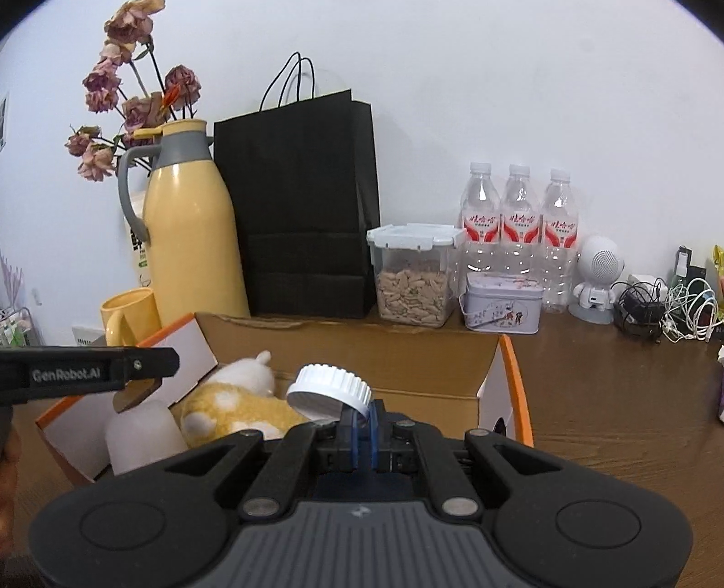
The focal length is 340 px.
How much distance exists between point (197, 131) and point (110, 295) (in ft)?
2.431

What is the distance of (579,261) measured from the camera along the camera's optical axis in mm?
453

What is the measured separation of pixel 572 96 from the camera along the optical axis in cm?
40.2

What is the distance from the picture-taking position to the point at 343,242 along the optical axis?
0.470 m

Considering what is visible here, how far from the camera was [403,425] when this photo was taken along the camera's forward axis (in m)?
0.097

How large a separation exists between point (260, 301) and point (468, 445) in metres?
0.502

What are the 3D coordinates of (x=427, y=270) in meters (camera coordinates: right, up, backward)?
(0.083, 0.030, -0.431)

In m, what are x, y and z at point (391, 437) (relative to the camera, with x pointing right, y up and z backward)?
(0.009, -0.043, -0.096)

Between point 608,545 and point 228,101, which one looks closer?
point 608,545

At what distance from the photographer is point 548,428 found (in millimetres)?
246

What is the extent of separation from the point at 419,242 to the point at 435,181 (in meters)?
0.171

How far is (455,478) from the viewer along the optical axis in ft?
0.204

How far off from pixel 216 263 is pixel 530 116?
51.9 centimetres

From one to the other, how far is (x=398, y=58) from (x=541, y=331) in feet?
1.586

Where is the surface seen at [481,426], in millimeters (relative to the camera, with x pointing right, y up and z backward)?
(98, -106, -248)

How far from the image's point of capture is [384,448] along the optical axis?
0.290 feet

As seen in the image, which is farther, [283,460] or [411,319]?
[411,319]

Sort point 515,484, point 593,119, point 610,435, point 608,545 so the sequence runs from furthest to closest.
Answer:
point 593,119 → point 610,435 → point 515,484 → point 608,545

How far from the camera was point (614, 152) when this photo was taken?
1.343ft

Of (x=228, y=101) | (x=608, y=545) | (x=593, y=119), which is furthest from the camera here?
(x=228, y=101)

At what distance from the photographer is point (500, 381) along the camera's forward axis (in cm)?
23.1

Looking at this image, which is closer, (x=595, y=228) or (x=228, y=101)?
(x=595, y=228)

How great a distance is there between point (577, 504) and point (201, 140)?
1.649 ft
